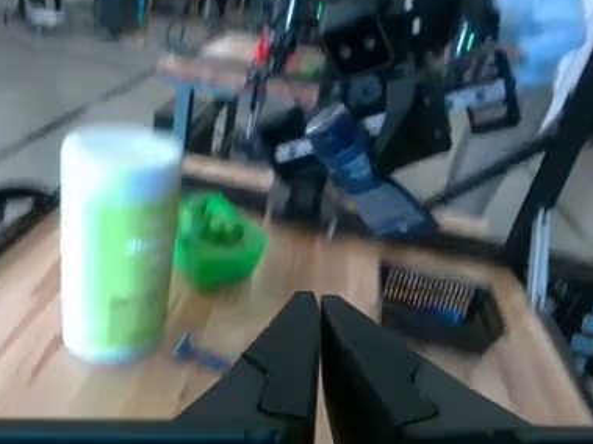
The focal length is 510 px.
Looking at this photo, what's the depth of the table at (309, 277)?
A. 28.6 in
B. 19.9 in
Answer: A. 28.6 in
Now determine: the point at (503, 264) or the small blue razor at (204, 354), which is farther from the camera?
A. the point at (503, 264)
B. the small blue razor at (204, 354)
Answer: A. the point at (503, 264)
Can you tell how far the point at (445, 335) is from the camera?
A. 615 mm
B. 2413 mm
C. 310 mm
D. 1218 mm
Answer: A. 615 mm
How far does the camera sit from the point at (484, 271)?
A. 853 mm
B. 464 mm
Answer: A. 853 mm
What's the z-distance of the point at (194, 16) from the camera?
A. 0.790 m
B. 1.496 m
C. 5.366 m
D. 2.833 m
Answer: C. 5.366 m
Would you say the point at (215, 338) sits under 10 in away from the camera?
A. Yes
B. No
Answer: B. No
